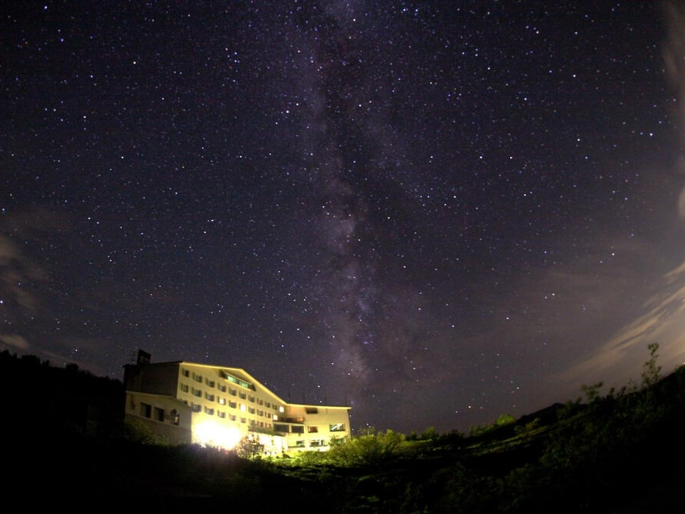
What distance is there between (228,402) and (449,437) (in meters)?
25.0

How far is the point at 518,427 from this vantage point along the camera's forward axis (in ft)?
96.2

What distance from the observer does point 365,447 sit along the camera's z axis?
1167 inches

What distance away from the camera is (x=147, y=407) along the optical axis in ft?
101

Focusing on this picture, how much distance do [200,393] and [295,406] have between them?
76.0 feet

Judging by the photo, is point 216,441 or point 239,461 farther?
point 216,441

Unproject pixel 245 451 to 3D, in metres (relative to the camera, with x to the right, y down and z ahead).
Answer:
(-6.28, 12.57, 26.41)

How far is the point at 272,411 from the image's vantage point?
57588mm

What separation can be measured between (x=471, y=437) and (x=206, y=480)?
2687 centimetres

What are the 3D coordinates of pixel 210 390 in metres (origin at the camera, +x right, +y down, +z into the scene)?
(-14.20, 14.40, 43.91)

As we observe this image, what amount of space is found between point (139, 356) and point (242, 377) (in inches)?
567

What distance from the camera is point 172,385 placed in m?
38.3

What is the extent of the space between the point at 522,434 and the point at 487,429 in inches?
473

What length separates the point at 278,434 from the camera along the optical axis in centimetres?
5254

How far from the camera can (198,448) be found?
21711 mm

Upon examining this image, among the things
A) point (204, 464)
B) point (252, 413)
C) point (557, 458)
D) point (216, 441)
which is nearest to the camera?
point (557, 458)

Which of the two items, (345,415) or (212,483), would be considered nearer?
(212,483)

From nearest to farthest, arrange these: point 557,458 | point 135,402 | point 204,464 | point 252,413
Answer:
point 557,458
point 204,464
point 135,402
point 252,413

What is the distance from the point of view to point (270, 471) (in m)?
19.8

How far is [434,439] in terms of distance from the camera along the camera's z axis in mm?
35673

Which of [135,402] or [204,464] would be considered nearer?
[204,464]

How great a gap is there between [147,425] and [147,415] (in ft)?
8.08

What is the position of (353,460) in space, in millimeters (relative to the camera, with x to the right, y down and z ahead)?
(726, 13875, 28079)
